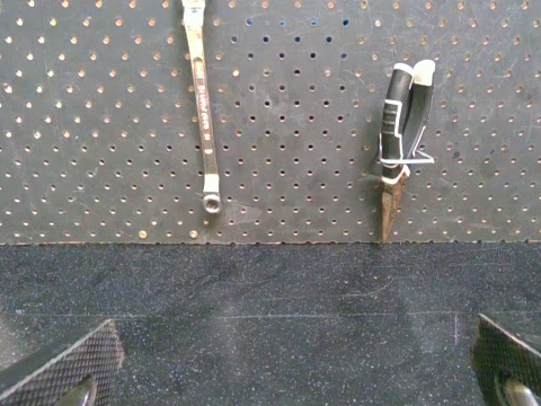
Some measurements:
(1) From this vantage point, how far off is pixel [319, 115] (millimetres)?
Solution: 323 mm
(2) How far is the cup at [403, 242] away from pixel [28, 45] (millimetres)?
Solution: no cup in view
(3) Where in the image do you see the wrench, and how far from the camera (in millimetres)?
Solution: [202, 113], 316 mm
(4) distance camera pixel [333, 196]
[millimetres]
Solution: 357 mm
